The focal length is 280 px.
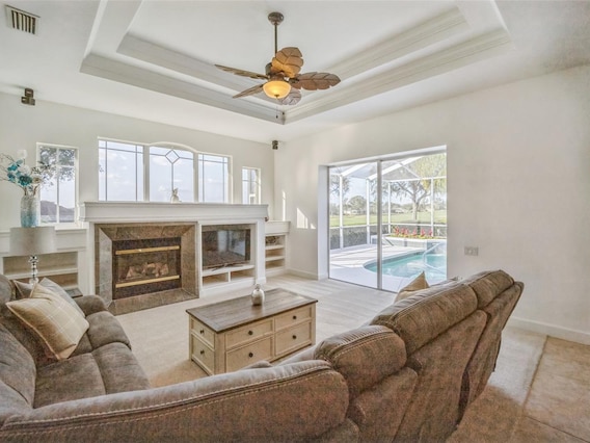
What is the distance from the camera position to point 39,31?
2.47 metres

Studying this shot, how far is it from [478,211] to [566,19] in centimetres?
201

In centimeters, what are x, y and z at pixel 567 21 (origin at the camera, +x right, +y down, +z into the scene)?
(221, -162, 225)

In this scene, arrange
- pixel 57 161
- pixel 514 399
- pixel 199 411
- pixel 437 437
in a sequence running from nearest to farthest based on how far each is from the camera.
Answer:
pixel 199 411 → pixel 437 437 → pixel 514 399 → pixel 57 161

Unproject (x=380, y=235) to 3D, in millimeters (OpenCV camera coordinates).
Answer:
(1484, 243, 4849)

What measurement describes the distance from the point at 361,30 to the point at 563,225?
2.97 m

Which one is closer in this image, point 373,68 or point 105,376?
point 105,376

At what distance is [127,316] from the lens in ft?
12.3

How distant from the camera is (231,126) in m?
5.03

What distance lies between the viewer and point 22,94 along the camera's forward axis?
3663 millimetres

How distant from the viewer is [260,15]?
8.69 feet

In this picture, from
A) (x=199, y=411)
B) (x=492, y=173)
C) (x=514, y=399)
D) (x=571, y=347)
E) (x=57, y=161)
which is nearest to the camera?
(x=199, y=411)

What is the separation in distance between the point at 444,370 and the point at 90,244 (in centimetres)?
424

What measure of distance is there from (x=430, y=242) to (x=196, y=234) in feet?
12.1

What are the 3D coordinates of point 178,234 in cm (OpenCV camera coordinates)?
(-191, 21, 465)

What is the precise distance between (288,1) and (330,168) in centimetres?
346

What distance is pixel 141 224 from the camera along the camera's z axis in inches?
164

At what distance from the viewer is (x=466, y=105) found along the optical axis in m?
3.62

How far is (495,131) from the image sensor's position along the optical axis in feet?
11.2

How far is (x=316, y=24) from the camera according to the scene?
276 cm

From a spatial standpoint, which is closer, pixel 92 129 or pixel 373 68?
pixel 373 68

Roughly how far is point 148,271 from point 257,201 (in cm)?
266

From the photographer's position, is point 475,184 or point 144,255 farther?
point 144,255
